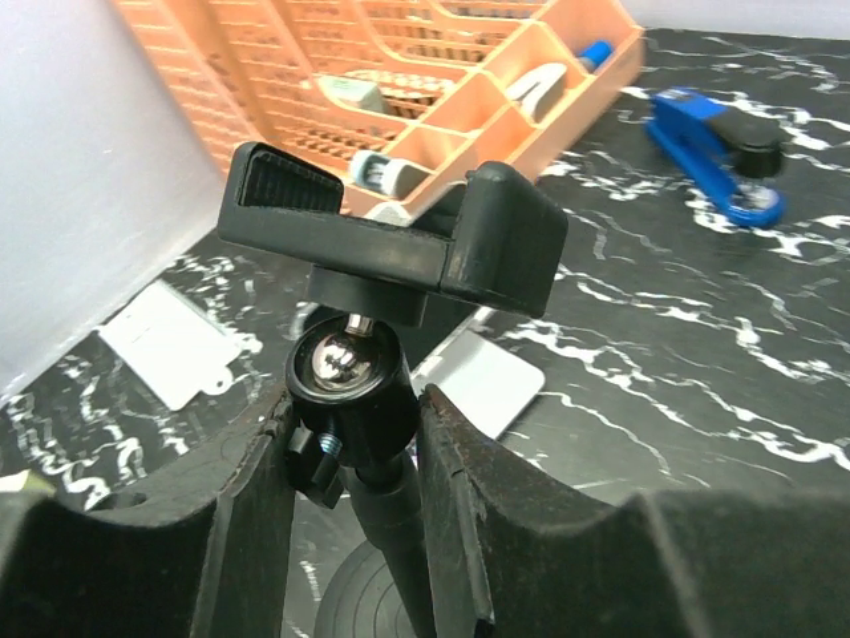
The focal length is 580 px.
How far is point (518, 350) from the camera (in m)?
0.406
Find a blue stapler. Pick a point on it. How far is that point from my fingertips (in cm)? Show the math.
Where the fingertips would meet: pixel (357, 393), depth: about 14.9 cm
Blue stapler: pixel (707, 133), depth: about 41.6 cm
Forward = object depth - fingertip depth = 41.6 - 14.9 = 26.7 cm
Right of the fingertips: about 25.2 cm
Down from the fingertips: about -15.7 cm
Distance = sqrt(forward^2 + right^2 + down^2) = sqrt(26.7^2 + 25.2^2 + (-15.7)^2) = 39.9 cm
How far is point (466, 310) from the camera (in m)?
0.359
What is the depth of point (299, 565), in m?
0.360
